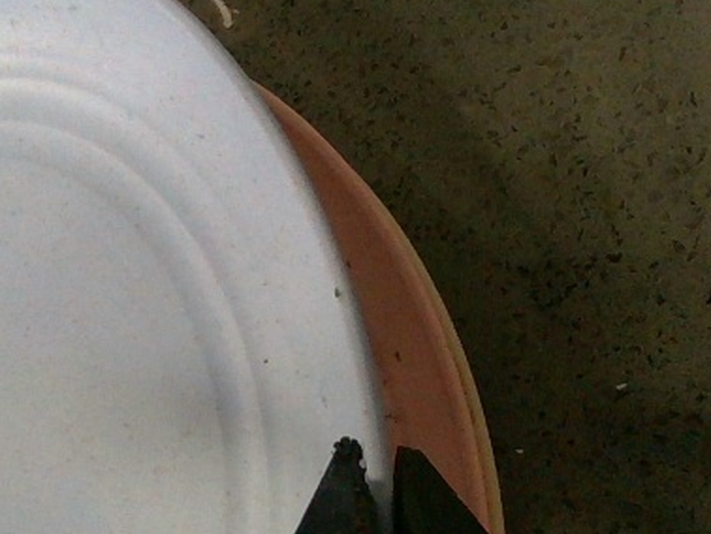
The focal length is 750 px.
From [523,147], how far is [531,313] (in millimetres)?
35

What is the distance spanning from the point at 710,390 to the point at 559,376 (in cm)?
2.6

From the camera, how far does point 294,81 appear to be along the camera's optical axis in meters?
0.19

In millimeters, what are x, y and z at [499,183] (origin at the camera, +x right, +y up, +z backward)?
(30, 17, -160)

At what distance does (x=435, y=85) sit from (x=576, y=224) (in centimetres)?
4.6

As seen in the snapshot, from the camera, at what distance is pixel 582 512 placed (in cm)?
14.0

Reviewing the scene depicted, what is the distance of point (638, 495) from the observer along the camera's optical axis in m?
0.14

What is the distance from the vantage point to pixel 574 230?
0.15 meters

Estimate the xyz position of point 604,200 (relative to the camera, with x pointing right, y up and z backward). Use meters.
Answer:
(0.048, 0.013, -0.150)

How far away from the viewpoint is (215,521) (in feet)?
0.41

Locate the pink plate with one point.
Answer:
(420, 354)

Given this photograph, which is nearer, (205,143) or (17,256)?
(205,143)

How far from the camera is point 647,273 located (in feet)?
0.47

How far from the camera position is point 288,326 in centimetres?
11.9

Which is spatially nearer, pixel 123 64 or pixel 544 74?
pixel 123 64

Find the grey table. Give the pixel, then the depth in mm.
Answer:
[674,126], 147 mm

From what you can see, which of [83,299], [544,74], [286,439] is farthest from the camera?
[544,74]

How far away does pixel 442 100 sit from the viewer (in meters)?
0.17

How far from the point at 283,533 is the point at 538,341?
0.06 meters
